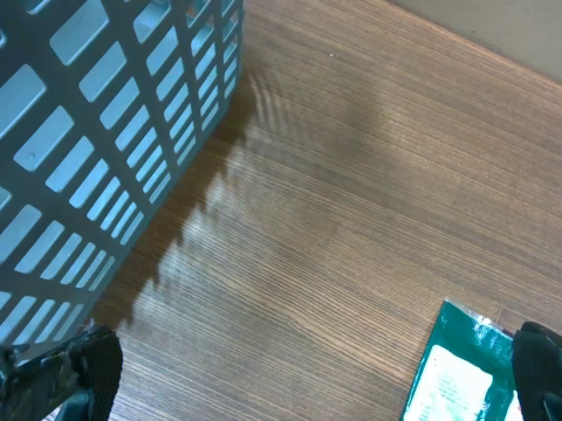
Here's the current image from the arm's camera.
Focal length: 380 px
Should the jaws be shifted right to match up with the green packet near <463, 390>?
Yes
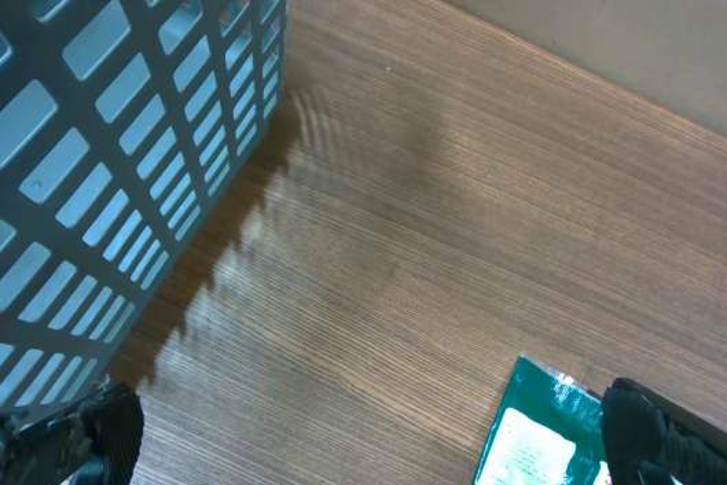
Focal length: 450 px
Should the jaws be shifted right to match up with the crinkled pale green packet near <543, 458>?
Yes
